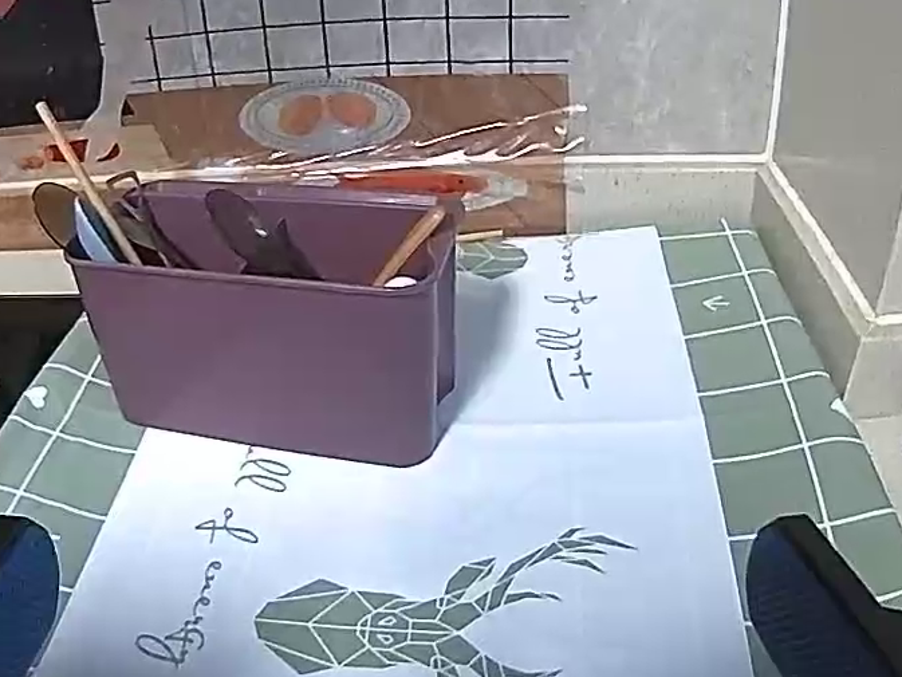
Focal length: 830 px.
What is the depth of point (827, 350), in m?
0.416
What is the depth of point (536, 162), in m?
0.555
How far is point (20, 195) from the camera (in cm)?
59.9
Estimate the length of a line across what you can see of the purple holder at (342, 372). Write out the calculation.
True span ≈ 13.7 cm
Opposite edges: (248, 442), (273, 184)
Span in pixels = √((273 - 248)² + (442 - 184)²) = 259 px
